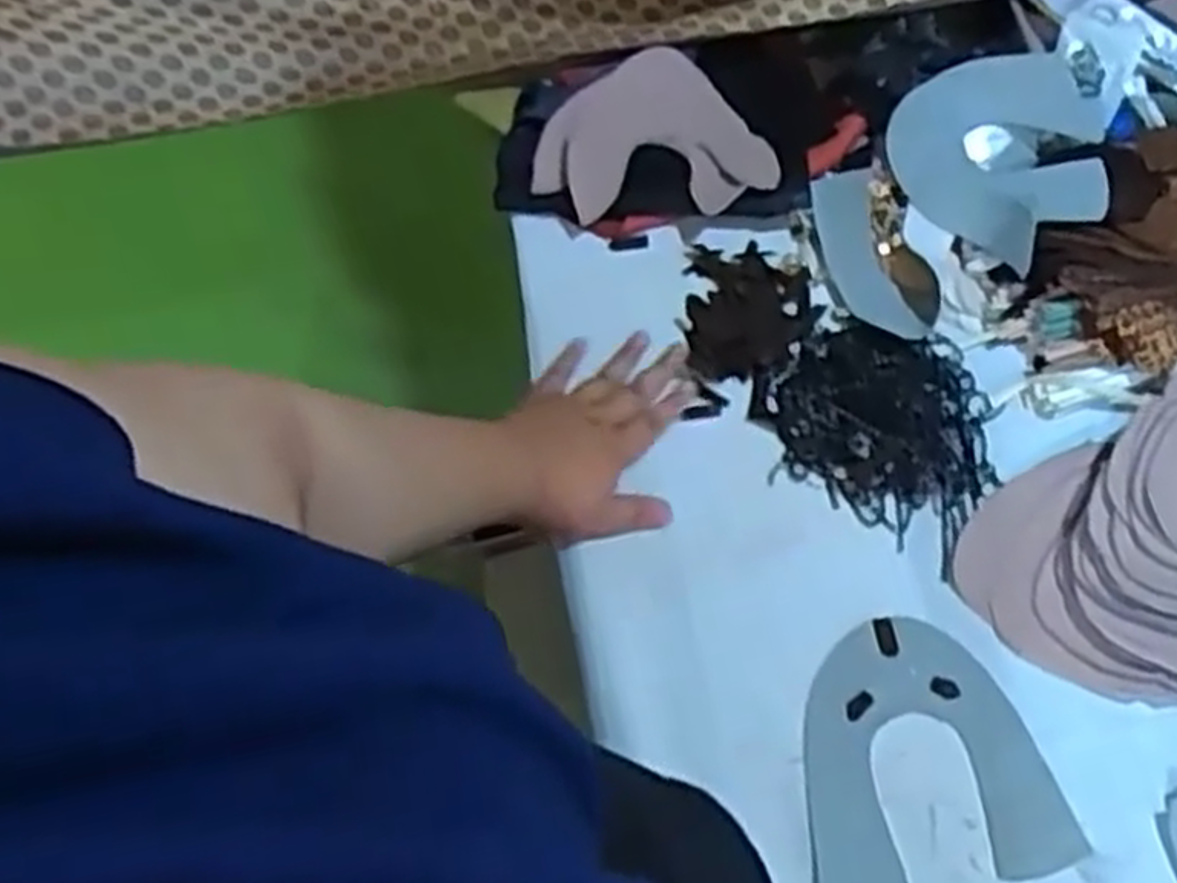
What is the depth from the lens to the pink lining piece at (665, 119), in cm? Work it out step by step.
Opposite edges: (533, 156), (778, 156)
True size across the view ~ 19.7 cm
Apparent size = 778 - 533 = 245 px
Focal length ~ 1160 px
Distance from the camera = focal length * true size / apparent size = 1160 * 19.7 / 245 = 93.3 cm
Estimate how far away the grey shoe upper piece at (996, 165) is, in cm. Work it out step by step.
Opposite edges: (1022, 53), (1022, 279)
True size across the view ~ 18.2 cm
Apparent size = 279 - 53 = 226 px
Distance from the camera = focal length * true size / apparent size = 1160 * 18.2 / 226 = 93.4 cm
